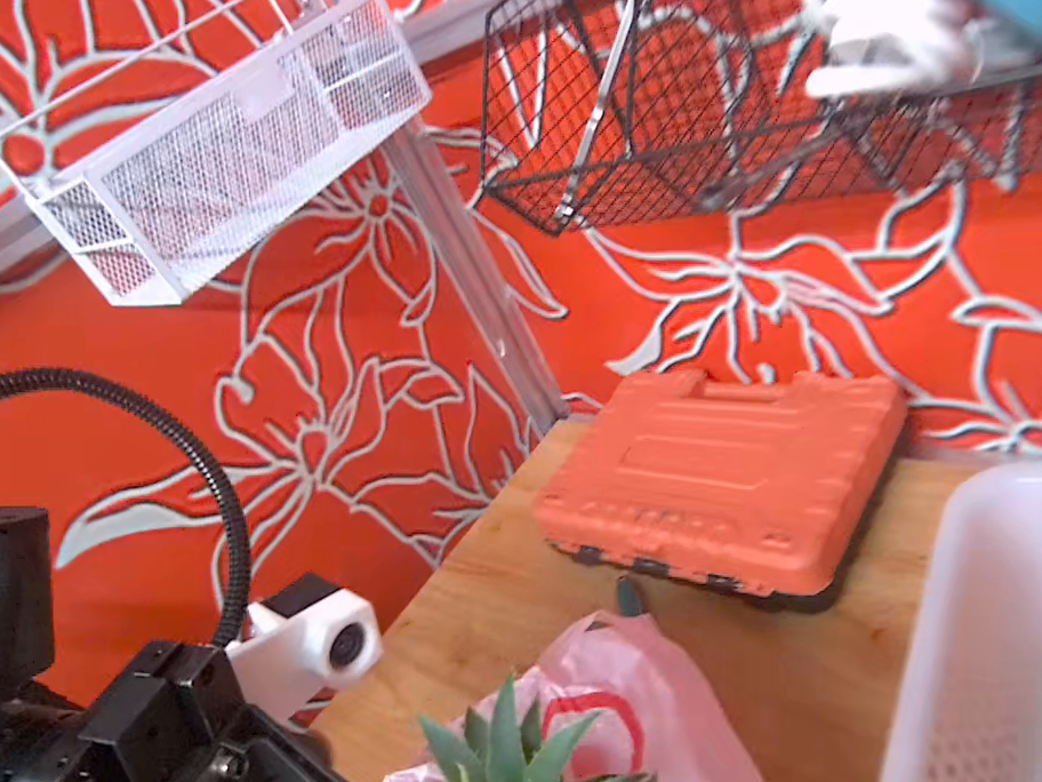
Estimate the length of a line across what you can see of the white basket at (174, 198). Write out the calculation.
Physical size ≈ 27.7 cm
Opposite edges: (55, 236), (403, 35)
Size in the image = √((403 − 55)² + (236 − 35)²) = 402 px
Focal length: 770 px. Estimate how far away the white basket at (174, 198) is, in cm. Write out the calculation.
Distance from the camera = focal length × physical size / size in the image = 770 × 27.7 / 402 = 53.1 cm
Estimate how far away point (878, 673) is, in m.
0.49
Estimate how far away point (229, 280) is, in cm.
66.1
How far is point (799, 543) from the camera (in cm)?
51.6
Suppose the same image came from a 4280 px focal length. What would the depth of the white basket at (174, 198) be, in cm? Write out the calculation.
Distance from the camera = focal length × physical size / size in the image = 4280 × 27.7 / 402 = 294.9 cm
